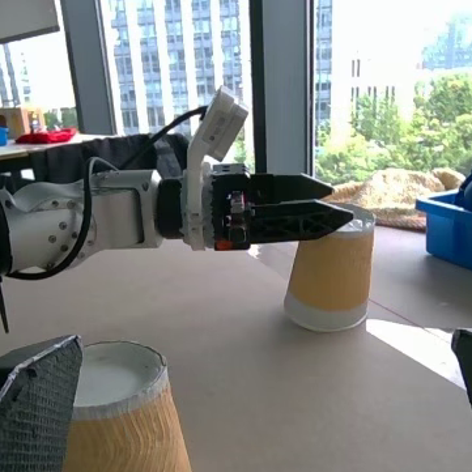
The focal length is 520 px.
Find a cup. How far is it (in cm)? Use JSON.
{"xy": [327, 292], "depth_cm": 40.3}
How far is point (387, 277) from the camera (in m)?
0.51
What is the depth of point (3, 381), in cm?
7.3
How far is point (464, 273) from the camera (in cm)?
52.2
